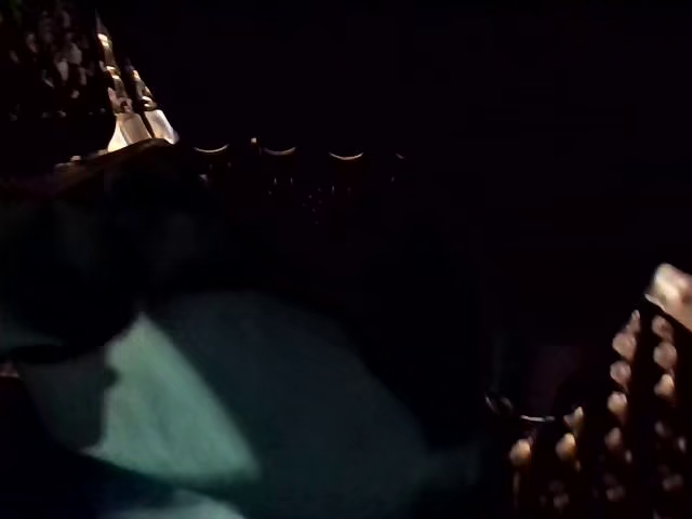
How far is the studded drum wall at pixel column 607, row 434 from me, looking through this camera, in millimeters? The studded drum wall at pixel column 607, row 434 sits about 54 millimeters away.
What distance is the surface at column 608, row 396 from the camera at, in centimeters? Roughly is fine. I'd estimate 6 centimeters.
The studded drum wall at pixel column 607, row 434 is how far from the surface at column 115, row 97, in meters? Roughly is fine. Best guess: 0.15 meters.
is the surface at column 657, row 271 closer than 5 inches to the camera yes
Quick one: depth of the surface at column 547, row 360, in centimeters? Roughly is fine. It's roughly 6 centimeters from the lens.
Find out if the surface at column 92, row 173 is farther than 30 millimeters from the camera yes
